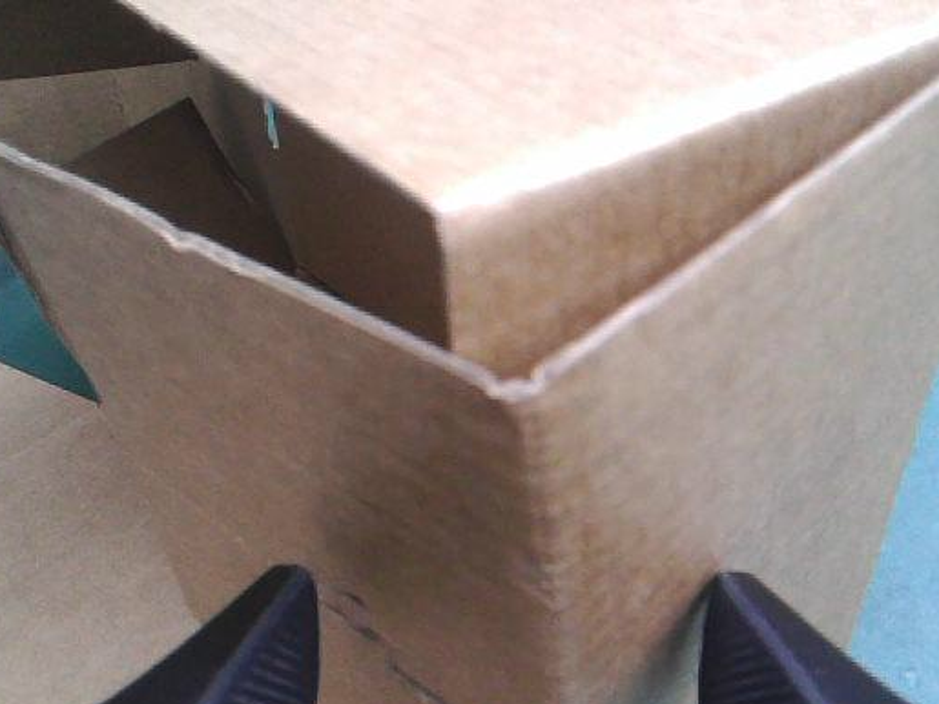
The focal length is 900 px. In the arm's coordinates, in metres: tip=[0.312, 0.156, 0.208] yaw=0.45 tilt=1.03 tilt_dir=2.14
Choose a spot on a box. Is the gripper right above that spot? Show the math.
Box: pixel (515, 502)
Spot straight below the gripper: (509, 632)
Offset right in the picture ≈ 0.008 m
Offset up in the picture ≈ -0.005 m (as if seen from straight overhead; perspective puts the point's pixel above the landing spot)
Picture right, in the arm's axes = (cos(yaw), sin(yaw)) = (cos(0.45), sin(0.45)) = (0.900, 0.435)
Picture up, in the arm's axes = (-sin(yaw), cos(yaw)) = (-0.435, 0.900)
Move = offset right · picture right + offset up · picture up = 0.008 · (0.900, 0.435) + (-0.005) · (-0.435, 0.900) = (0.009, -0.001) m
Goal = tip + move = (0.312, 0.156) + (0.009, -0.001) = (0.321, 0.155) m
Distance to move = √(0.009² + (-0.001)²) = 0.009 m
Lined up (within 0.02 m)? 0.009 < 0.02, so yes
